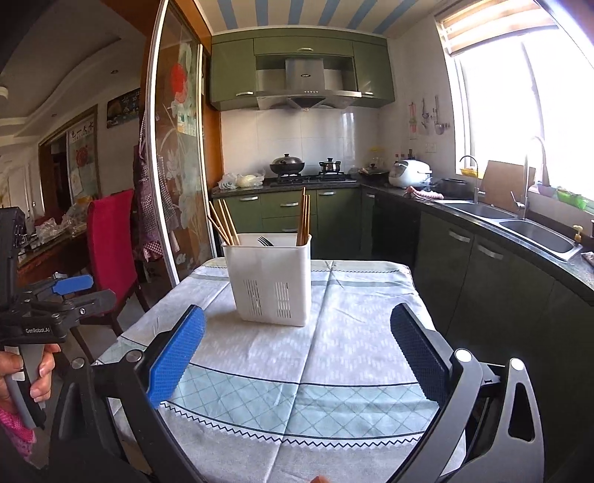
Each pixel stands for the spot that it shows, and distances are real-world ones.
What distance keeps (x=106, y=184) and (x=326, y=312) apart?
10.090 ft

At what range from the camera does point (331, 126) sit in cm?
216.0

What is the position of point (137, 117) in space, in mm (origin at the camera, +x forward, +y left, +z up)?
(1876, 1838, 1484)

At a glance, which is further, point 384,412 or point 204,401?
point 204,401

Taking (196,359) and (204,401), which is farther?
(196,359)

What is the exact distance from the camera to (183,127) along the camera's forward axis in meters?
1.217

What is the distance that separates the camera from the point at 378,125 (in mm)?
2177

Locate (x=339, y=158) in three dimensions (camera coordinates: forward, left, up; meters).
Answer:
(2.271, -0.470, 0.921)

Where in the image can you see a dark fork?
(266, 242)

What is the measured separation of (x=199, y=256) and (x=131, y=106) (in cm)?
210.4

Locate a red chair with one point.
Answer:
[110, 237]

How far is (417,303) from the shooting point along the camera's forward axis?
414mm

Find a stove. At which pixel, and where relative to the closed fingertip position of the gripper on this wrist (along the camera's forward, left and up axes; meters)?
(307, 178), offset (1.831, -0.112, 0.624)

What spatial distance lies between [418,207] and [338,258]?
1.115 meters

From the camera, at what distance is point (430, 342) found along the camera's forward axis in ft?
0.241

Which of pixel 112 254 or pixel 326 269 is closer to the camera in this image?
pixel 326 269

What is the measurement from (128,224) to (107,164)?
1.882m

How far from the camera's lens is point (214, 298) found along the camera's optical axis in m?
0.494

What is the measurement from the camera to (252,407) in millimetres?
238

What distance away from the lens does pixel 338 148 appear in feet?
7.341
